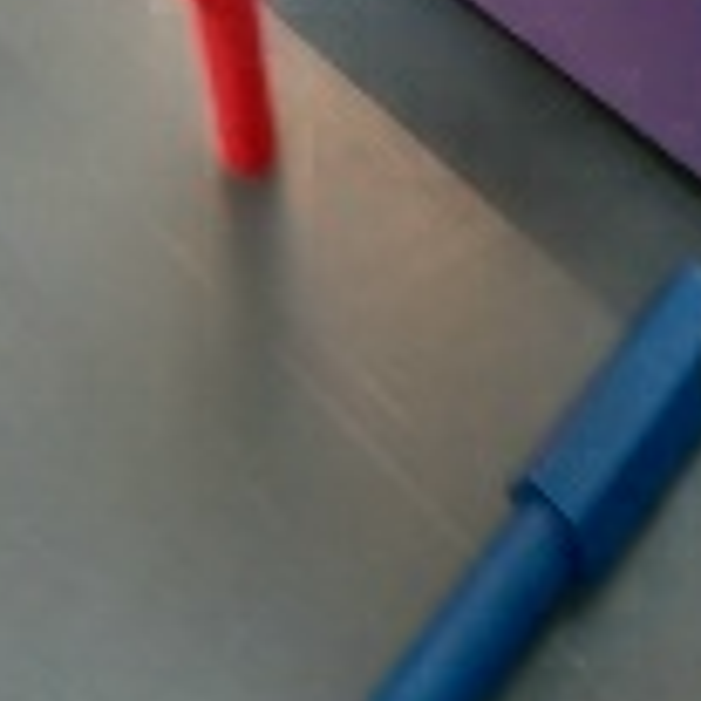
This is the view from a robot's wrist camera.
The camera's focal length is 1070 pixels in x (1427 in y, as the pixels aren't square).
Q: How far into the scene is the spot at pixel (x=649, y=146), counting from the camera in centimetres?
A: 26.5 centimetres
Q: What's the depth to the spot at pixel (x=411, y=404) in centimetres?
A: 23.7 centimetres
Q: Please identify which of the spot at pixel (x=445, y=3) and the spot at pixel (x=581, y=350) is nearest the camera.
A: the spot at pixel (x=581, y=350)
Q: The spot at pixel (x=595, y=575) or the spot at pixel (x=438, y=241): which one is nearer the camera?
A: the spot at pixel (x=595, y=575)
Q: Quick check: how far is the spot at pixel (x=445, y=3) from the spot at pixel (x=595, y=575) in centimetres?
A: 13.4 centimetres
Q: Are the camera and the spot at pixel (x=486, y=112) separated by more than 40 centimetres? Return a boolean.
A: false
